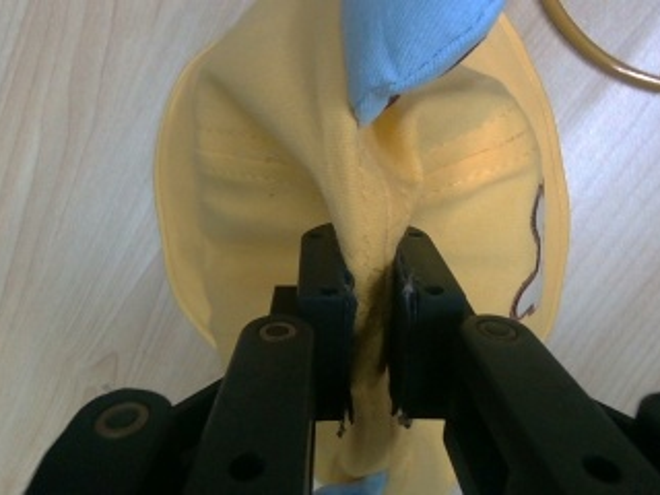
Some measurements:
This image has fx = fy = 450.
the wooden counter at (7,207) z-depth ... 22.3 cm.
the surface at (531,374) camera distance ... 6.4 cm.
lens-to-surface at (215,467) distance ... 4.9 cm.
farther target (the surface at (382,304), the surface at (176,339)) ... The surface at (176,339).
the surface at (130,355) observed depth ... 23.5 cm.
